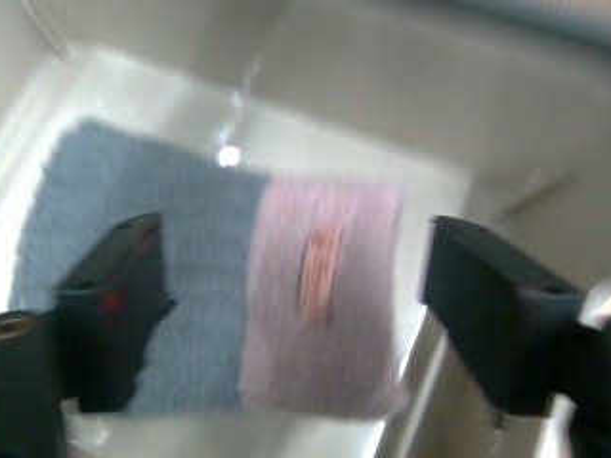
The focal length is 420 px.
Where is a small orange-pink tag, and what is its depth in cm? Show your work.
Position in the image: (321, 273)
Edges: (311, 324), (325, 226)
Size in the image = √((325 − 311)² + (324 − 226)²) = 99 px
Physical size ≈ 3.2 cm
Distance from the camera = focal length × physical size ÷ size in the image = 420 × 3.2 ÷ 99 = 13.6 cm
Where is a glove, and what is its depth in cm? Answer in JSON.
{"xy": [235, 287], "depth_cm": 15.0}
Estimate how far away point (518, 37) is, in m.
0.116
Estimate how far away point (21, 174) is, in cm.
20.4
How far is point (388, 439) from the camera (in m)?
0.158
